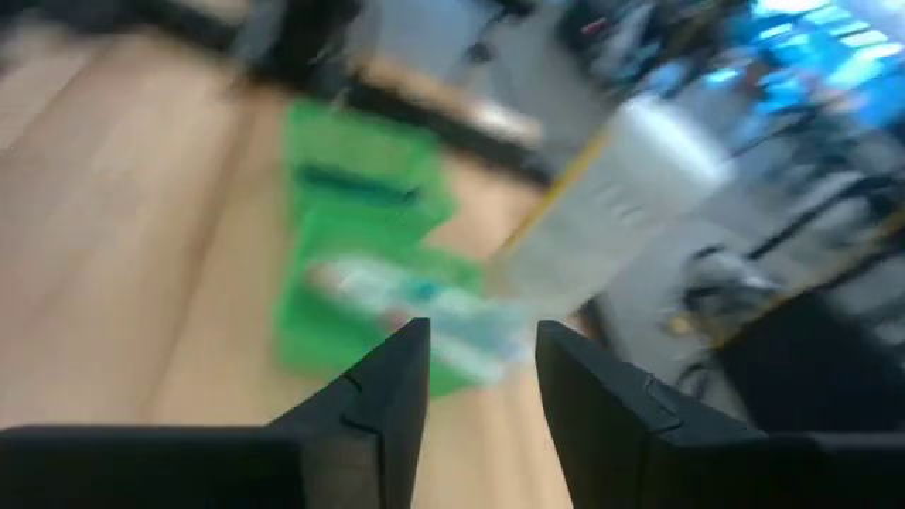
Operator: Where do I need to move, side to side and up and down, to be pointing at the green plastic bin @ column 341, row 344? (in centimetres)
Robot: Left by 7.7 cm / down by 9.5 cm
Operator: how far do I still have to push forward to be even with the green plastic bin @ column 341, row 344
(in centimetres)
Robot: Around 15.2 cm
